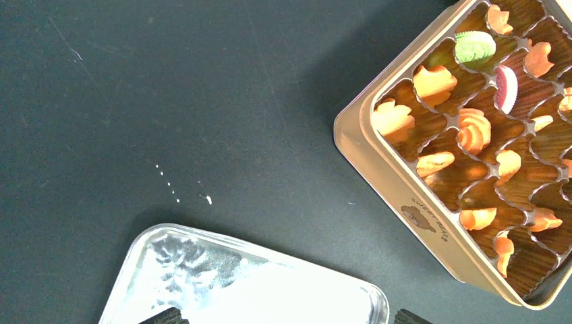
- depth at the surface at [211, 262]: 19 centimeters.
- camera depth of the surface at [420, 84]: 20 centimeters.
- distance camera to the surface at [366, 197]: 23 centimeters.
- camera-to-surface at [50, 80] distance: 18 centimeters.
